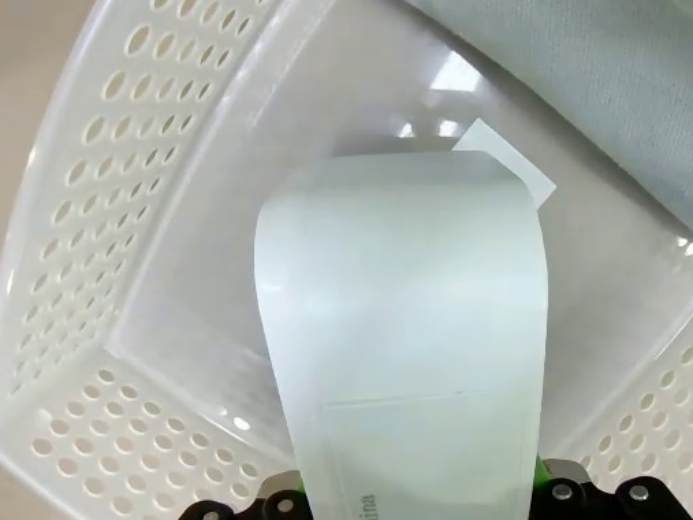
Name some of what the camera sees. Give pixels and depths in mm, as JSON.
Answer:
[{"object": "white box", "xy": [402, 361], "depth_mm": 75}, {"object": "basket", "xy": [94, 225], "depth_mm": 143}]

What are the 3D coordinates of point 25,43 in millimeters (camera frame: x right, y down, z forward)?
(-139, -94, 167)

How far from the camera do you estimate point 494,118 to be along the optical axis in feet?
0.502

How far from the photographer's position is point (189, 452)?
0.182 meters

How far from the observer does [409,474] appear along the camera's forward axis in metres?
0.083

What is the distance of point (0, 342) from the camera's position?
0.403ft

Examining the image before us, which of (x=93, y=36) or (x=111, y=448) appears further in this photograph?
(x=111, y=448)

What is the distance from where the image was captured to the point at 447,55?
0.149 metres

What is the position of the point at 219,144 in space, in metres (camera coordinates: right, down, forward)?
(-0.045, -0.041, 0.169)

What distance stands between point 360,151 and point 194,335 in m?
0.098

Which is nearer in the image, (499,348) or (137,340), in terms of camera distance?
(499,348)

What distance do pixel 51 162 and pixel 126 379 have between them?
11.4 centimetres

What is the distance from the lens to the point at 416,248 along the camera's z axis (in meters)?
0.073

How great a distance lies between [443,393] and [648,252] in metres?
0.126

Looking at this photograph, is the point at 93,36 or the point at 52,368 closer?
the point at 93,36

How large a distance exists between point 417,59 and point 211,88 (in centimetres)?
6.8

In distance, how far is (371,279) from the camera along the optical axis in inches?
2.84

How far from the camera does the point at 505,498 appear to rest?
0.085m
